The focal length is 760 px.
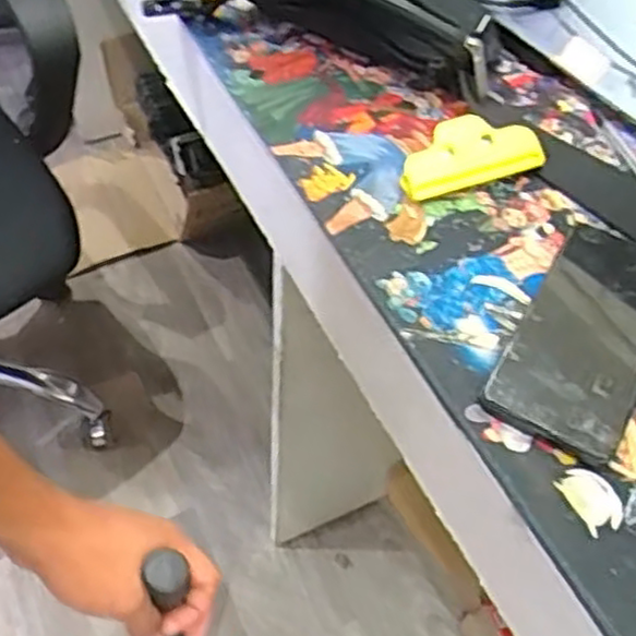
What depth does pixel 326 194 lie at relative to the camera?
20.30 inches

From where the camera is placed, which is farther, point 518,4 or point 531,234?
point 518,4

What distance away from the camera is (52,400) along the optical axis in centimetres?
117.2

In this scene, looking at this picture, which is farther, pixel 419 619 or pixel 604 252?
pixel 419 619

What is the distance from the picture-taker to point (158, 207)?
152.5cm

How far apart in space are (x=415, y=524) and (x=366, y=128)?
733 millimetres

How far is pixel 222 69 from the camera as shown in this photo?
590 mm

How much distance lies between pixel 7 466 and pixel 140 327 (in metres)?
0.976

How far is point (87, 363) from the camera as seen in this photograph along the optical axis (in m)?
1.307

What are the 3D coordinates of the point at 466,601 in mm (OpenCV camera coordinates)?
(206, 395, 1077)

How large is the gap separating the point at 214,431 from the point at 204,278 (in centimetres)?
31.7

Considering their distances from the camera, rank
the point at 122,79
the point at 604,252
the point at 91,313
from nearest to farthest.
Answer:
1. the point at 604,252
2. the point at 91,313
3. the point at 122,79

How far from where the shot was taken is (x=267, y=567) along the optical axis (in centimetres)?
113.5

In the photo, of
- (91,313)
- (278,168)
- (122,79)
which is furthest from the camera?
(122,79)

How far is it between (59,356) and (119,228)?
0.289 m

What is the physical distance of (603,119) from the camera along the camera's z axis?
566 mm

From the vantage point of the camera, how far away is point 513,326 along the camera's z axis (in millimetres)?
457

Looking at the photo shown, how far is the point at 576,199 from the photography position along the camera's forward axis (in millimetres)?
519

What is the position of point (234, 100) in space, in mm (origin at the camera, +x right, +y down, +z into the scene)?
(-64, -165, 578)

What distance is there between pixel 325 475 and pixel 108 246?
653 millimetres

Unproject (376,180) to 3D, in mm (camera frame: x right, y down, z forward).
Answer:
(40, -94, 523)

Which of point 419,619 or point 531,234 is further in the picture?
point 419,619

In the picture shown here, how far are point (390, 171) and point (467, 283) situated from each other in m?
0.102
